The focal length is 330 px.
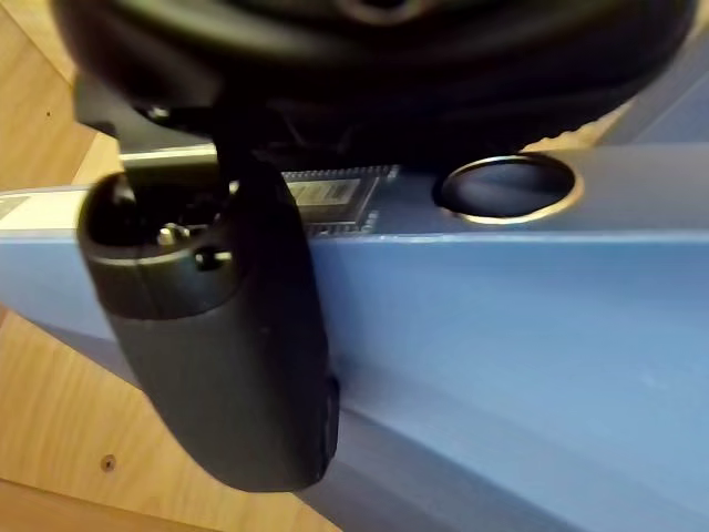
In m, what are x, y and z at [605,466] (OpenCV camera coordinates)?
(0.061, 0.048, 0.082)

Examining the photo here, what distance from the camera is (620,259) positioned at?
0.174ft

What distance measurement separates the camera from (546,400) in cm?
7.4

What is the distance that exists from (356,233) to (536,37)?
0.039 meters

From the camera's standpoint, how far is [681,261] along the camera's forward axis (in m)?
0.051

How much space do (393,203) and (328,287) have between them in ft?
0.072

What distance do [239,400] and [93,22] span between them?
2.20 inches

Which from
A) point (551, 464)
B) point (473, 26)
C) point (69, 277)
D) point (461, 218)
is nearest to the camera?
point (473, 26)

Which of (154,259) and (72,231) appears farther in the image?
(72,231)

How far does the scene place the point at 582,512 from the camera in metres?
0.097

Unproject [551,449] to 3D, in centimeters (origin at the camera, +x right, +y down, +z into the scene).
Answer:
(4.7, 4.4, 8.3)

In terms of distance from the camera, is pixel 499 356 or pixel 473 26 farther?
pixel 499 356

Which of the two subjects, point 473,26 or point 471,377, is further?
point 471,377

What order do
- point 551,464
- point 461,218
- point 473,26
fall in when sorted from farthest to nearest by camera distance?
point 551,464 > point 461,218 > point 473,26

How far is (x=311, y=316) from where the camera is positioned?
0.213ft

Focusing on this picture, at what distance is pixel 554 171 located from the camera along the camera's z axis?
0.207ft

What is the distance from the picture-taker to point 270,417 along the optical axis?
0.201ft

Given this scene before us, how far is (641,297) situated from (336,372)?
0.065 metres

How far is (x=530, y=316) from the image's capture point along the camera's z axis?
63 mm

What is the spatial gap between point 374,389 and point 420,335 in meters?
0.024

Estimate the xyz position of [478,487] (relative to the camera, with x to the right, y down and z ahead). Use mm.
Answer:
(36, 66, 103)

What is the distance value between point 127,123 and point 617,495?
137mm

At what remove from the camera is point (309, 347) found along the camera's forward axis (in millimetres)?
65
